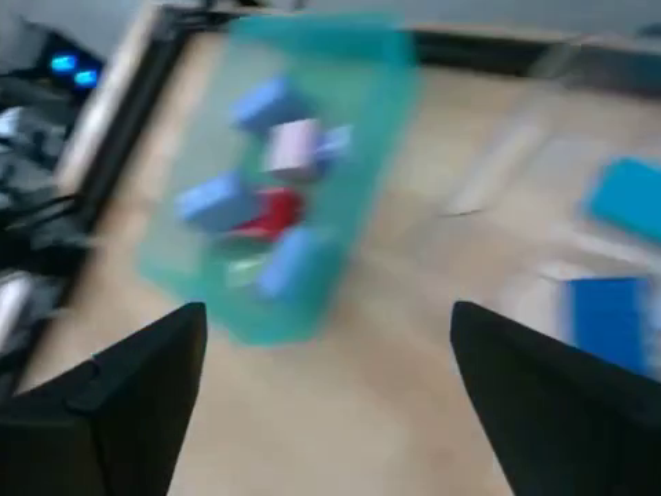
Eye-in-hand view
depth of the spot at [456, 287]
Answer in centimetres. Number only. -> 29.9
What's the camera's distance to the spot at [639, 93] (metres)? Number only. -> 0.271
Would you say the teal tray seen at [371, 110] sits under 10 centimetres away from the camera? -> Nope.
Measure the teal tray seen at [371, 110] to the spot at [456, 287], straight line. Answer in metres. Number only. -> 0.133
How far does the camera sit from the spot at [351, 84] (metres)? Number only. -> 0.391
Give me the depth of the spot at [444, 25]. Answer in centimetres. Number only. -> 34.7
